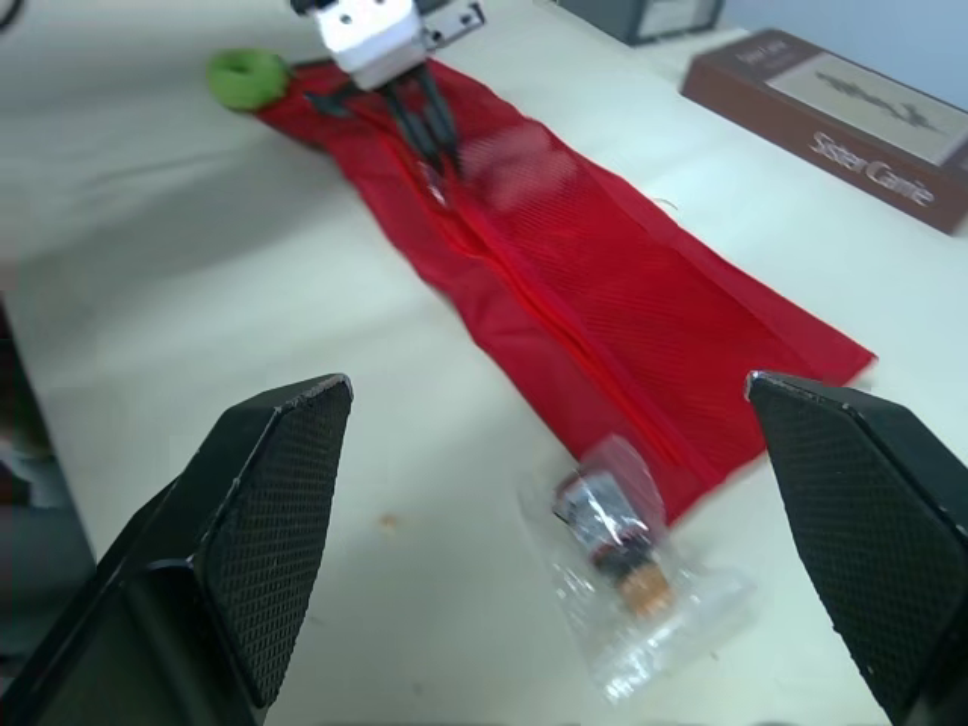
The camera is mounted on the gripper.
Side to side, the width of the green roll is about 0.057 meters.
